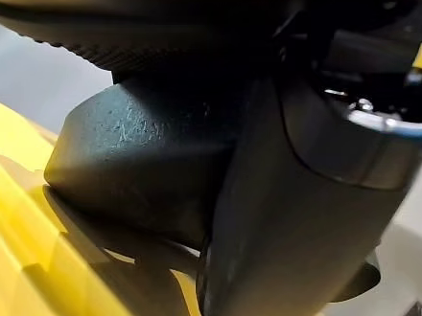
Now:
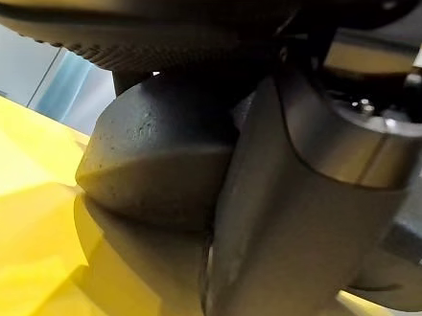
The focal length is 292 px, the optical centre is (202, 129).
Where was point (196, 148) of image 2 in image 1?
moved
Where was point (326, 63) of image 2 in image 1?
on the gripper
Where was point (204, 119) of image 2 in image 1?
moved
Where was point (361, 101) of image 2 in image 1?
on the gripper
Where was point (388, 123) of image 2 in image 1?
on the gripper
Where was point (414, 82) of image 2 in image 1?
on the gripper
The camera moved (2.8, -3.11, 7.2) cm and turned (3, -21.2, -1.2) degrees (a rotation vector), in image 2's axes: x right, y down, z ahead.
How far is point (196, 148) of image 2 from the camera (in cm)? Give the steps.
Same point in image 1: it moved, so can't triangulate
Depth by eye ≈ 7.6 cm
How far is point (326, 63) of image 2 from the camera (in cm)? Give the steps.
Same point in image 1: it moves with the camera, so can't triangulate
Depth by eye ≈ 5.5 cm
